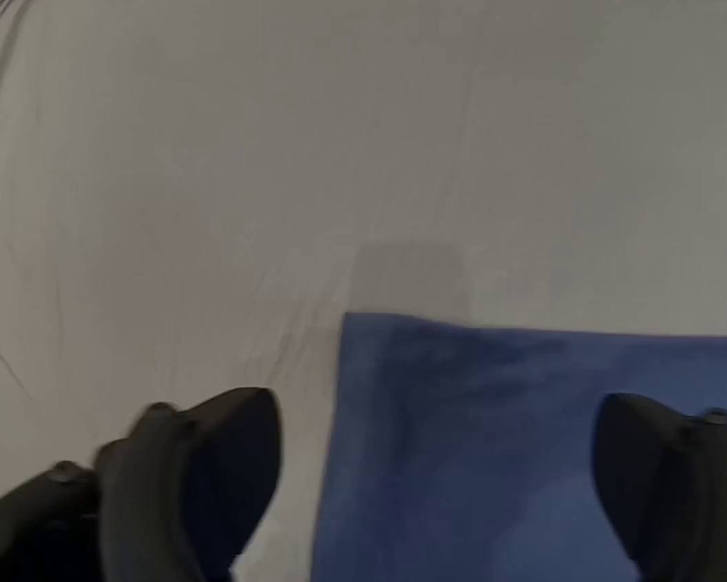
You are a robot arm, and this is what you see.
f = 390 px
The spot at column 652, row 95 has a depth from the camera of 17.6 centimetres.
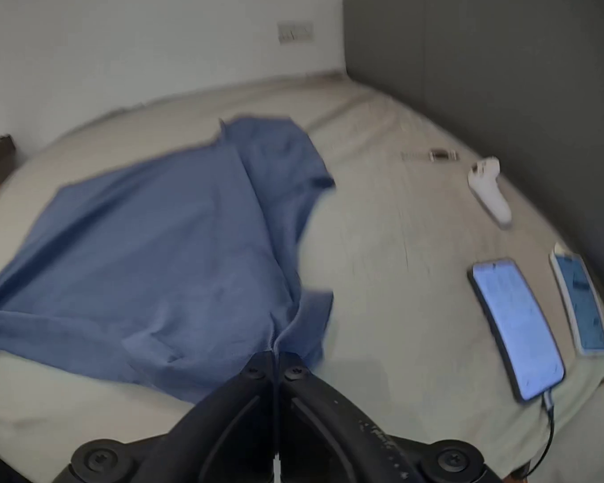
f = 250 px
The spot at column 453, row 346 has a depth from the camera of 19.1 centimetres.
